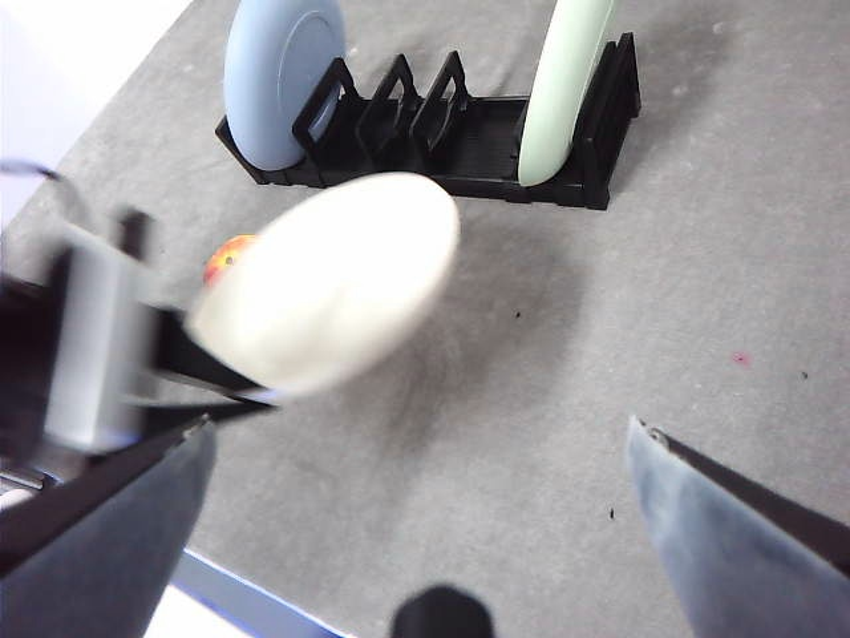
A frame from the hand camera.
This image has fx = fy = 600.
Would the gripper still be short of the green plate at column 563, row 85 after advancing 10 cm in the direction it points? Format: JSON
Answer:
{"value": true}
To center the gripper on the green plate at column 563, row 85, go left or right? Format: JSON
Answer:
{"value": "right"}
